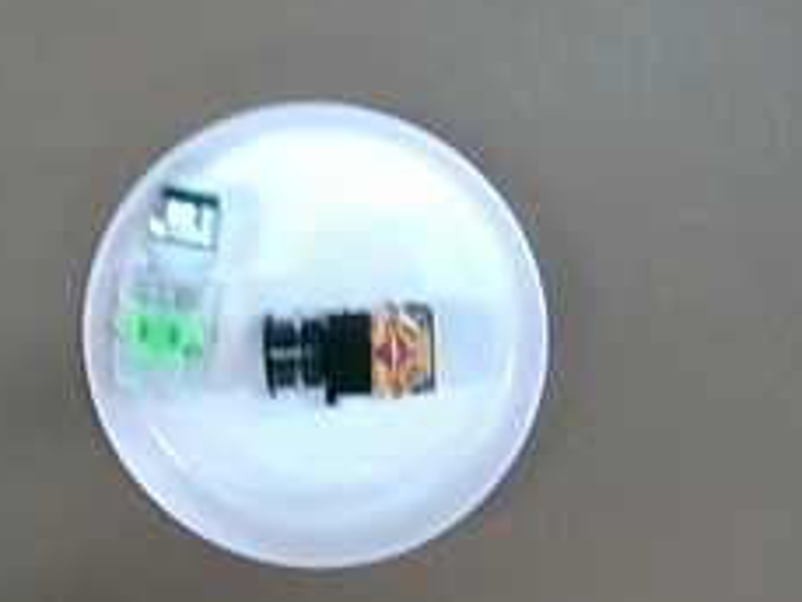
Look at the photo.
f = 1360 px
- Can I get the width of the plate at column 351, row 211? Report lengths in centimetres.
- roughly 18.3 centimetres
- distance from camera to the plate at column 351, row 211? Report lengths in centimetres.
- roughly 54.5 centimetres
